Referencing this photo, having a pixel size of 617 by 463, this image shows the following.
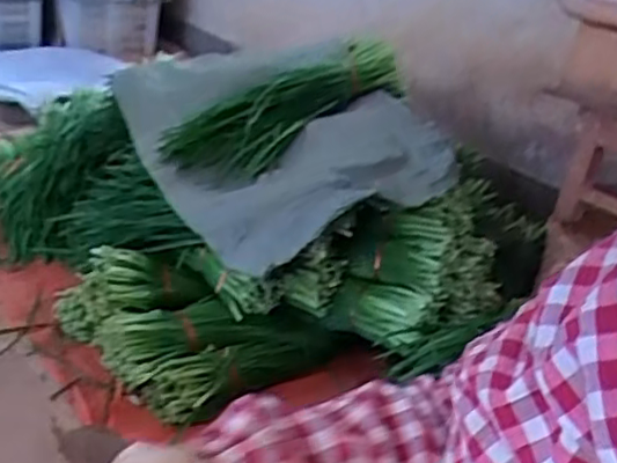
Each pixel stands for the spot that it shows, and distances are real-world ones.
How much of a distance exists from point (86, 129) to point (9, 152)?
0.219 metres

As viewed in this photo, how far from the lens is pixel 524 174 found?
1.701 metres

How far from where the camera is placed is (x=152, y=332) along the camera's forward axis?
3.633 ft

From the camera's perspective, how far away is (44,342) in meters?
1.207

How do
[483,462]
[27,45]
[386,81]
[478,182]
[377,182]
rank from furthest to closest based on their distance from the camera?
[27,45] → [478,182] → [386,81] → [377,182] → [483,462]

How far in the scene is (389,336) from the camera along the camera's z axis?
44.70 inches

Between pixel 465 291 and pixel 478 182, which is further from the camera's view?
pixel 478 182

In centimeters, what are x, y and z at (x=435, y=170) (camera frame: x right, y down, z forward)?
(21.9, -10.5, 128.1)

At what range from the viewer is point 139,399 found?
1095mm

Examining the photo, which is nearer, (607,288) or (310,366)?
(607,288)

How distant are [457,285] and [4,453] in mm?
793

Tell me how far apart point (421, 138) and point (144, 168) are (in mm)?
494

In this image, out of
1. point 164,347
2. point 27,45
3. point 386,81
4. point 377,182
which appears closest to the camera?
point 164,347

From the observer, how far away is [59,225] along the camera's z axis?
1363 mm

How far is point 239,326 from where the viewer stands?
1.165 m

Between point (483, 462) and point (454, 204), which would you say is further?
point (454, 204)

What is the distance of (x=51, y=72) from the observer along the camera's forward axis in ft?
7.240

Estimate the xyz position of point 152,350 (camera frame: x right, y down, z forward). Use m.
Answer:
(-0.233, 0.177, 1.092)

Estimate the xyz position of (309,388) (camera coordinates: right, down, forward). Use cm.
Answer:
(0.2, 25.1, 118.2)

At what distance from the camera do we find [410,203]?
4.038 ft

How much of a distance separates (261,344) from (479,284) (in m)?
0.424

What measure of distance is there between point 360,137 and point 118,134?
1.558 ft

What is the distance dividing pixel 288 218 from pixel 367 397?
0.788m
